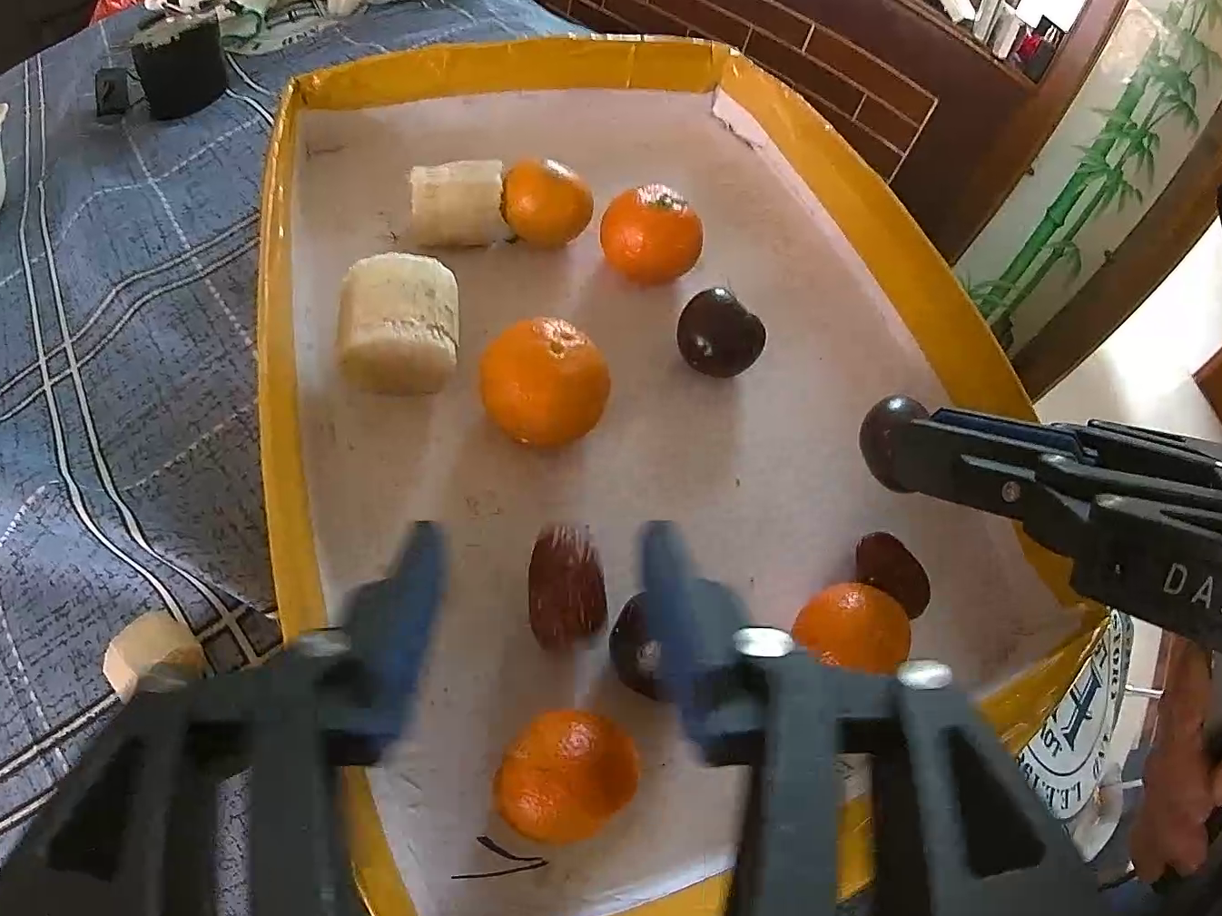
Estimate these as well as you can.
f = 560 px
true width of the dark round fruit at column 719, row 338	2.9 cm
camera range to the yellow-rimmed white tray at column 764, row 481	16.7 cm
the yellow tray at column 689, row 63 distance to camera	25.0 cm
